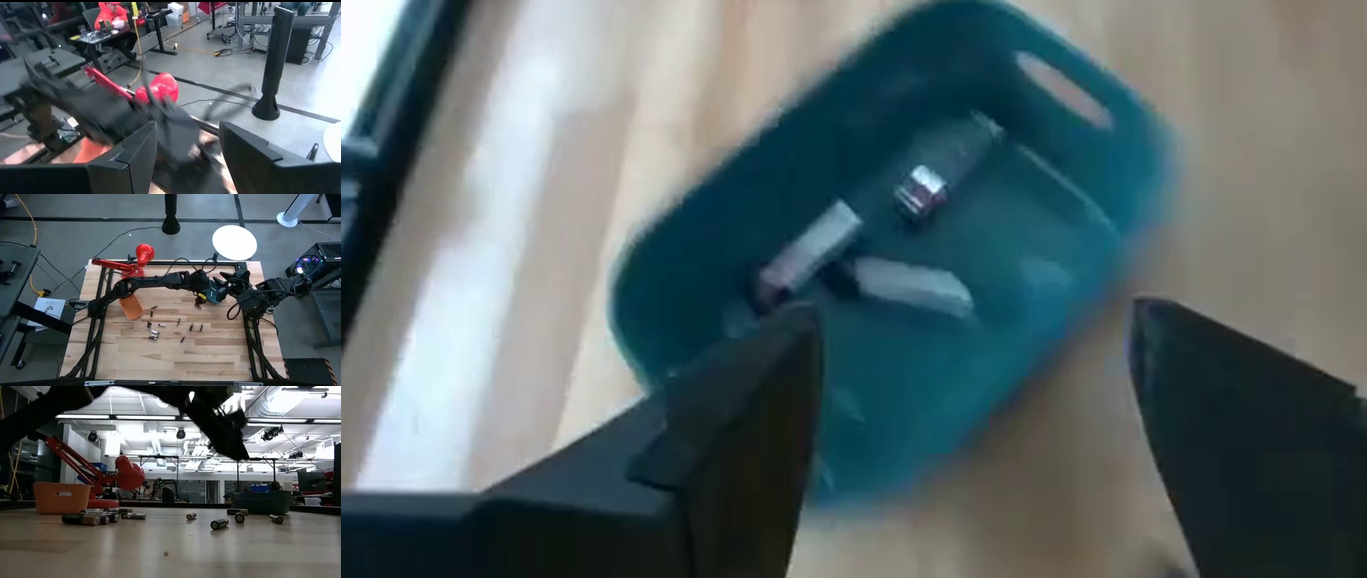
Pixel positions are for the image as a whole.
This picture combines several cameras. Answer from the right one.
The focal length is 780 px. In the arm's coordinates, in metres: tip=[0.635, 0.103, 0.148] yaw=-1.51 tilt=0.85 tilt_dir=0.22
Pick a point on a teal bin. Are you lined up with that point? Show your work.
Teal bin: at (913, 243)
Where the gripper would land, going straight down: (1036, 477)
Gap right in the picture ≈ -0.035 m
Gap up in the picture ≈ 0.077 m
Picture right, in the arm's axes = (cos(yaw), sin(yaw)) = (cos(-1.51), sin(-1.51)) = (0.061, -0.998)
Picture up, in the arm's axes = (-sin(yaw), cos(yaw)) = (0.998, 0.061)
Move = gap right * picture right + gap up * picture up = -0.035 * (0.061, -0.998) + 0.077 * (0.998, 0.061) = (0.075, 0.040) m
New position = tip + move = (0.635, 0.103) + (0.075, 0.040) = (0.710, 0.143) m
Distance to move = sqrt(0.075^2 + 0.040^2) = 0.085 m
Lined up (within 0.02 m)? 0.085 >= 0.02, so no
